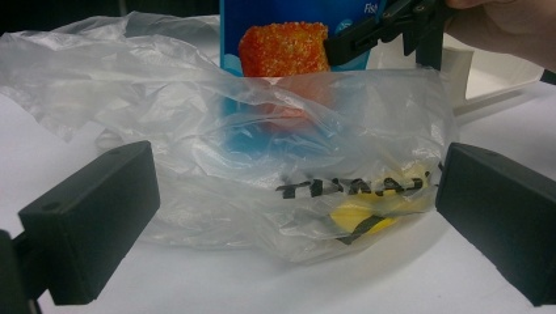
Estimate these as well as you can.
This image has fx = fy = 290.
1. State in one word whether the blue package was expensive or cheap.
Unknown
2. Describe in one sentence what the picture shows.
A crumpled clear plastic bag with something yellow and black at its lower right lies on a white surface between dark gripper fingers, while a hand holds a black tool above it.
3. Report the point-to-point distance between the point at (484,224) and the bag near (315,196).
Roughly 8.9 cm.
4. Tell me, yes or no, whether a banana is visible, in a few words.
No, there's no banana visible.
